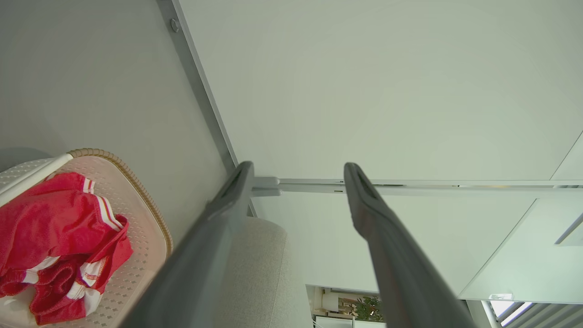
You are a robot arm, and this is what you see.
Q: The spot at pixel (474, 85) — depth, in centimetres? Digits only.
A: 55.8
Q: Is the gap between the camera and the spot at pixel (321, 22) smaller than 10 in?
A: No
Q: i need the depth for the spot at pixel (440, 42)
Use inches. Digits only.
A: 20.3
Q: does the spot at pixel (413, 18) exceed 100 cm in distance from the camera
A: No
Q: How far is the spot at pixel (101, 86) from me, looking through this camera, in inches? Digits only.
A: 17.2
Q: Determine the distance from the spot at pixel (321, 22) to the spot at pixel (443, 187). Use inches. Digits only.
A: 26.7
